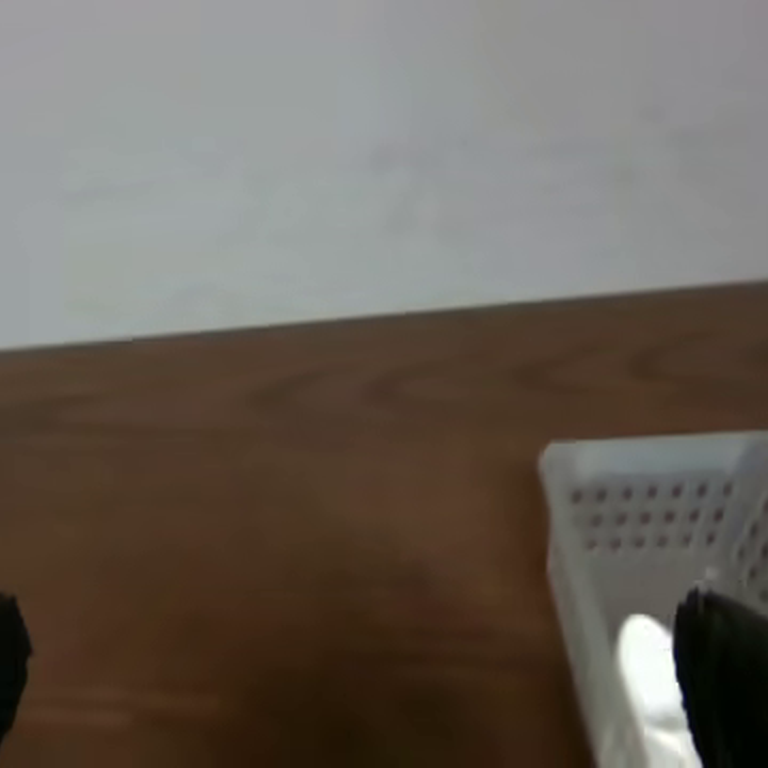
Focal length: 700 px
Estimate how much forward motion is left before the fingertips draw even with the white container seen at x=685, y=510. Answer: 9.6 inches.
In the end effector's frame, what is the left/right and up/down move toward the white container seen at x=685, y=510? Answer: Right by 7.5 inches, then down by 6.3 inches.
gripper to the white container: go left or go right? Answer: Right.
